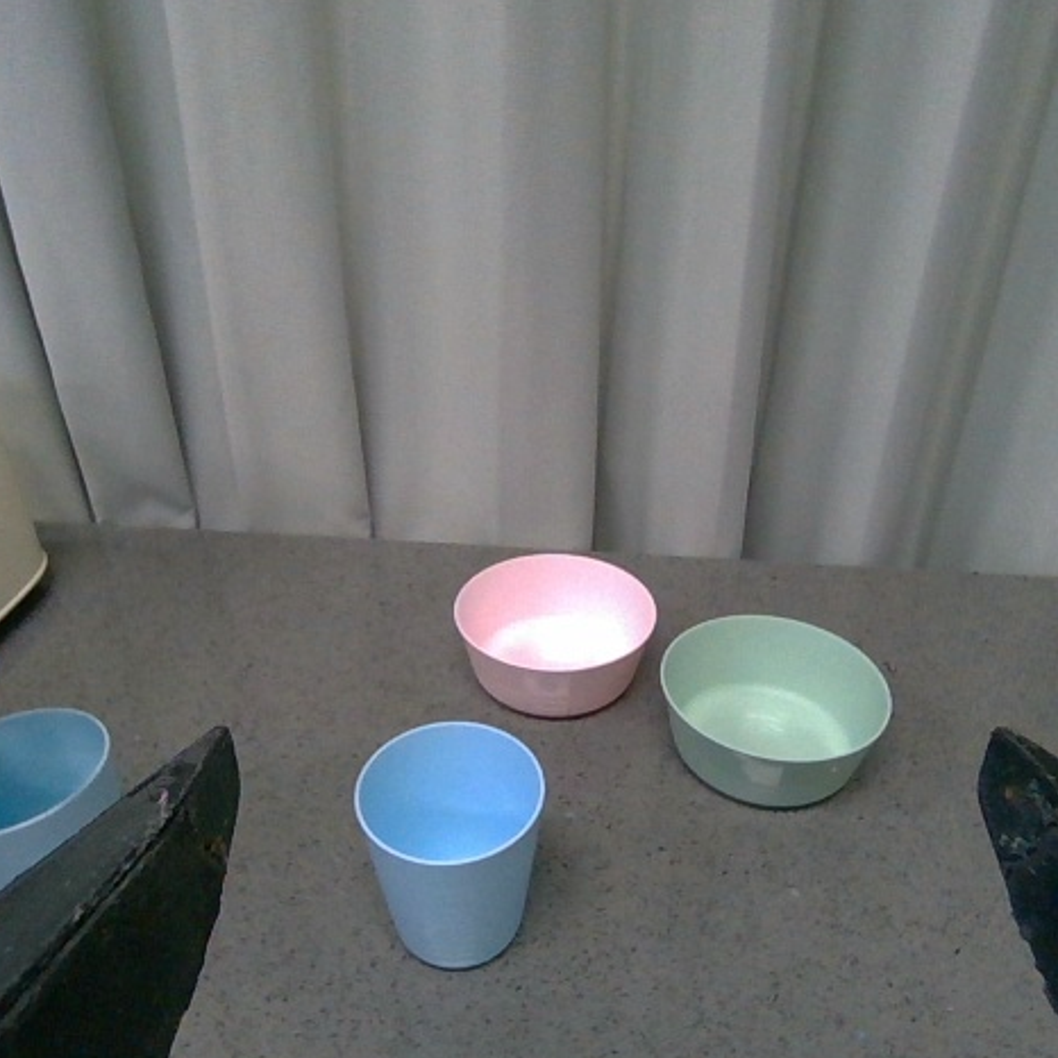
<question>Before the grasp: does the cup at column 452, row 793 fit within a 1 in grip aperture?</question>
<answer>no</answer>
